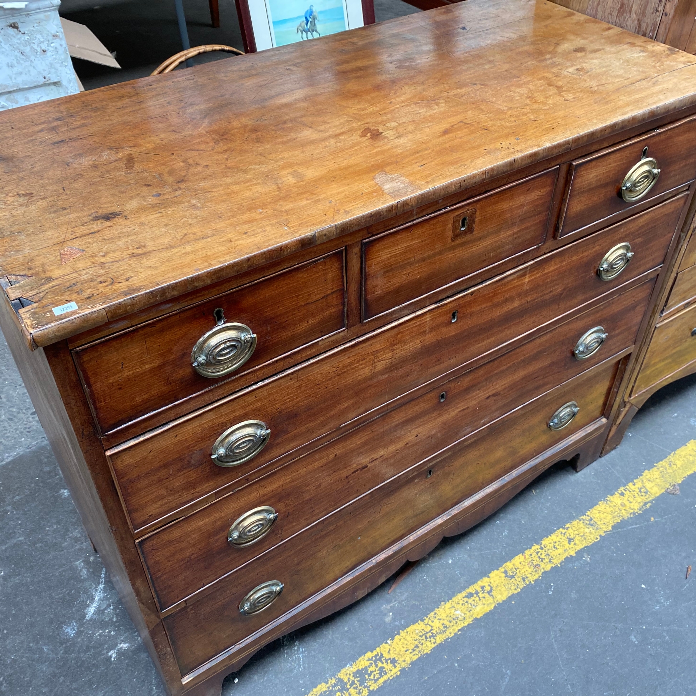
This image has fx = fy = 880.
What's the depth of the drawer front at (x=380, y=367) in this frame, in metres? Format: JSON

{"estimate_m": 1.24}

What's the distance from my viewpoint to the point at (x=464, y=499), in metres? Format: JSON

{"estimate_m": 1.66}

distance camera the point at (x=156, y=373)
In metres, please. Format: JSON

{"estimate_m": 1.02}

